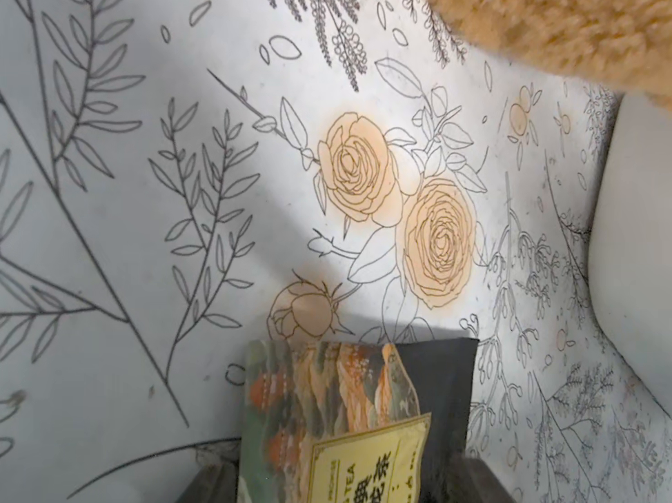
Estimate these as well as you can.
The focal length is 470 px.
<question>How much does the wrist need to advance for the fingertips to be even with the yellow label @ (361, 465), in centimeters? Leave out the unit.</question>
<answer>1.4</answer>
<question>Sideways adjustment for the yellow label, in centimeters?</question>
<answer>right by 0.7</answer>
